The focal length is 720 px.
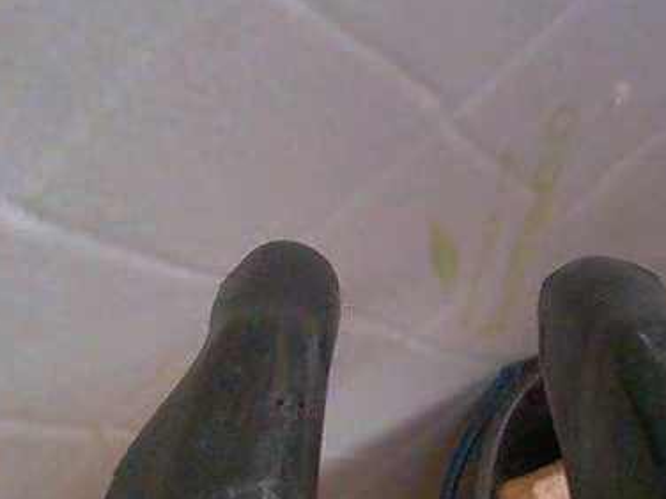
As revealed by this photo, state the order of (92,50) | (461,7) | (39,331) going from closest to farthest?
(92,50), (461,7), (39,331)

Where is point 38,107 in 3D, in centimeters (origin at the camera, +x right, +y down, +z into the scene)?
(-8.1, -3.9, 20.4)

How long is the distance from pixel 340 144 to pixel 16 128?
102 mm

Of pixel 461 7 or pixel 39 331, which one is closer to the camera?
pixel 461 7

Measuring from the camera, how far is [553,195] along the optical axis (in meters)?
0.324

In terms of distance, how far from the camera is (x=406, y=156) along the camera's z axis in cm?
27.0

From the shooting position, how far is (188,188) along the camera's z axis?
244mm

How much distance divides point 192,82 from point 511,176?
14.7 cm

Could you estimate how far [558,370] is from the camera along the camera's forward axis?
93mm

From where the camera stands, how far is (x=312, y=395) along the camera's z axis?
7.3 cm

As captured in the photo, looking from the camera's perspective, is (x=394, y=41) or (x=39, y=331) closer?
(x=394, y=41)

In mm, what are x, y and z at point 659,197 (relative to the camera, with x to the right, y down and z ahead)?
(168, -26, 359)

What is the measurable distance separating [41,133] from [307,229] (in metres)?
0.105

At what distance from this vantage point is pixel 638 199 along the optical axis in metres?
0.352

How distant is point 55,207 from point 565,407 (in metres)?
0.187

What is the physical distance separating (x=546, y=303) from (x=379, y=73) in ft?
0.502

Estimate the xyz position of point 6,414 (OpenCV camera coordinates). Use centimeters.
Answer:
(-13.4, 6.9, 30.4)

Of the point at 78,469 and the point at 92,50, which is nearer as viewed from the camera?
the point at 92,50

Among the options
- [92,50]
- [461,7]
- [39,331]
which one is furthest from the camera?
[39,331]

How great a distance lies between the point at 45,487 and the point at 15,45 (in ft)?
0.805

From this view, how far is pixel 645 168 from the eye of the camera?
0.334 metres

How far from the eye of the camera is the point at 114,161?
22.6 centimetres

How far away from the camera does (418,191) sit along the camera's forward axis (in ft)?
0.944
